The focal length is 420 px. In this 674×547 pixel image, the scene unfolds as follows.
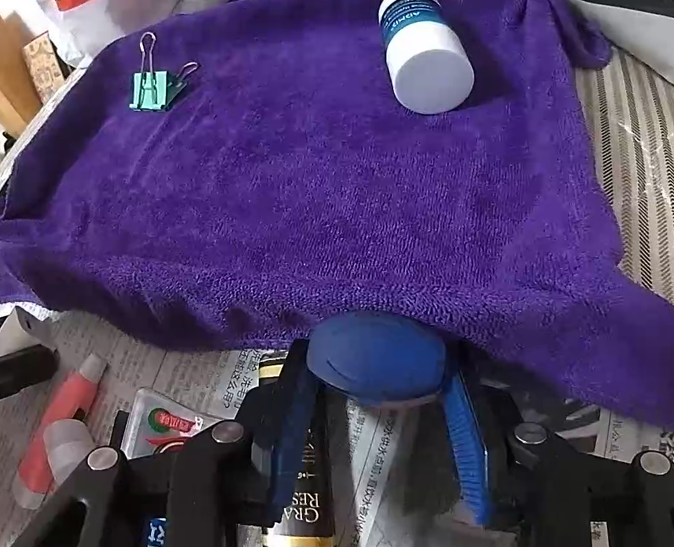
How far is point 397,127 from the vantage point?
0.580ft

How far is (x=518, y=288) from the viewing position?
0.094m

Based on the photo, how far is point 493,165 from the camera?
152 mm

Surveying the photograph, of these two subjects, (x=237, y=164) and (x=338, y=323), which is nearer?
(x=338, y=323)

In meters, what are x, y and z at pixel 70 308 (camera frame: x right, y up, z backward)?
(-0.137, -0.020, -0.185)

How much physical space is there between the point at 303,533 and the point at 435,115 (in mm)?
169

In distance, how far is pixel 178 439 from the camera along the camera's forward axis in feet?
0.347

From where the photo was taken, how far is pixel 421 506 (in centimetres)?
10.8

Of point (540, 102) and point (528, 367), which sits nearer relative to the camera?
point (528, 367)

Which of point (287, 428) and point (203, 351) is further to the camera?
point (203, 351)

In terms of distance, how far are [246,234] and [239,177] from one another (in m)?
0.035

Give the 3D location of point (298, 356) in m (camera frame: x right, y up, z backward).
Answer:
(-0.010, -0.022, -0.110)

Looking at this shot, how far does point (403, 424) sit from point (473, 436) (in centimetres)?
4.5

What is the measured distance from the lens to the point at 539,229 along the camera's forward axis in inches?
4.77

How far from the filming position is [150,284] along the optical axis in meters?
0.129

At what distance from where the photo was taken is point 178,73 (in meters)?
0.268

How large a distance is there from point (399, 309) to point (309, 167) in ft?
0.322
